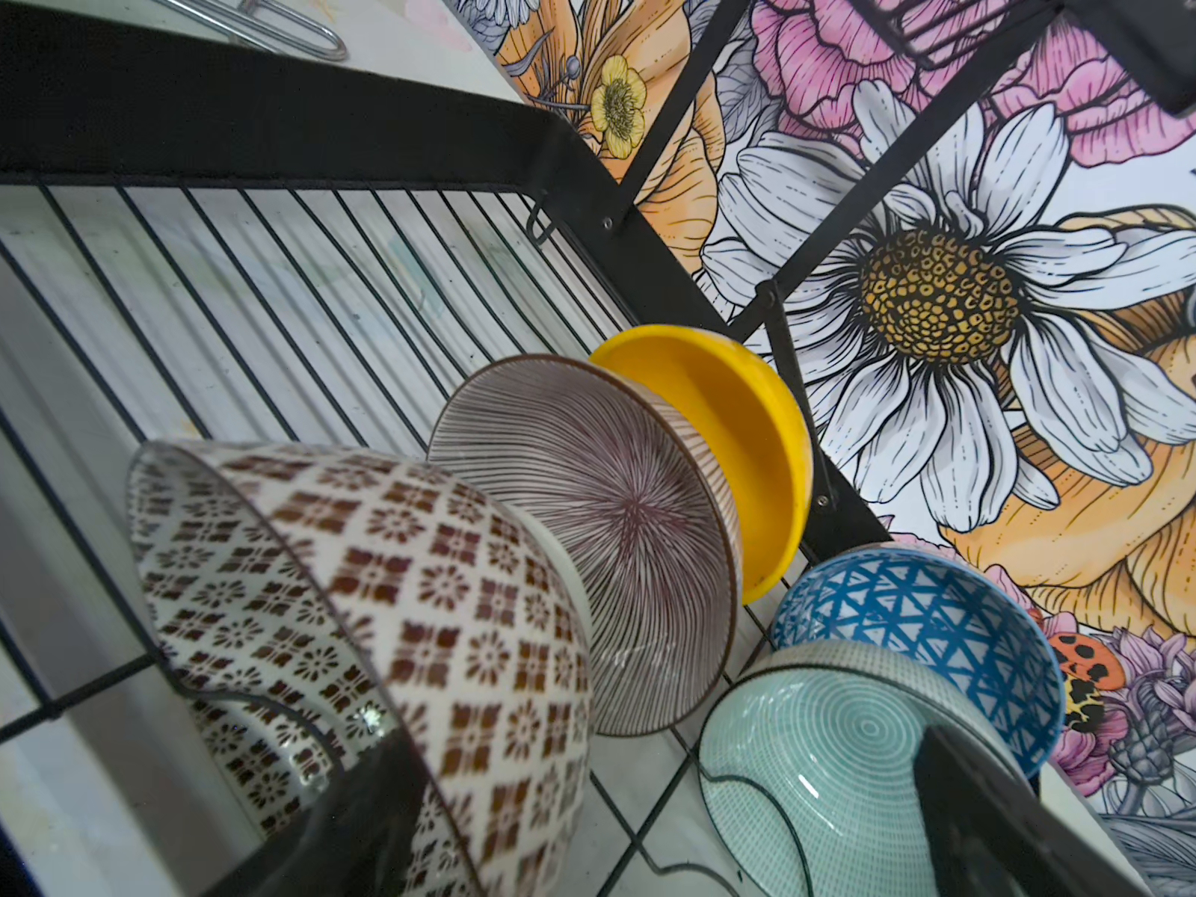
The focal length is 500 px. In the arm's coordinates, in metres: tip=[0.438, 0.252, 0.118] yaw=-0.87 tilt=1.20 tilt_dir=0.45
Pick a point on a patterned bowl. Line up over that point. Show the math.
Patterned bowl: pixel (349, 590)
Spot straight below the gripper: (489, 819)
Error right in the picture ≈ -0.059 m
Error up in the picture ≈ 0.013 m
Picture right, in the arm's axes = (cos(yaw), sin(yaw)) = (cos(-0.87), sin(-0.87)) = (0.645, -0.764)
Picture up, in the arm's axes = (-sin(yaw), cos(yaw)) = (0.764, 0.645)
Move = error right × picture right + error up × picture up = -0.059 × (0.645, -0.764) + 0.013 × (0.764, 0.645) = (-0.028, 0.053) m
Target = tip + move = (0.438, 0.252) + (-0.028, 0.053) = (0.410, 0.305) m
Length of the move = √((-0.028)² + 0.053²) = 0.060 m
Lined up to begin with (within 0.02 m)? 0.060 ≥ 0.02, so no
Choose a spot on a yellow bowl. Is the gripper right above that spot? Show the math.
Yellow bowl: pixel (697, 368)
Spot straight below the gripper: (489, 819)
Error right in the picture ≈ 0.019 m
Error up in the picture ≈ 0.122 m
Picture right, in the arm's axes = (cos(yaw), sin(yaw)) = (cos(-0.87), sin(-0.87)) = (0.645, -0.764)
Picture up, in the arm's axes = (-sin(yaw), cos(yaw)) = (0.764, 0.645)
Move = error right × picture right + error up × picture up = 0.019 × (0.645, -0.764) + 0.122 × (0.764, 0.645) = (0.105, 0.064) m
Target = tip + move = (0.438, 0.252) + (0.105, 0.064) = (0.543, 0.316) m
Length of the move = √(0.105² + 0.064²) = 0.123 m
Lined up (within 0.02 m)? 0.123 ≥ 0.02, so no
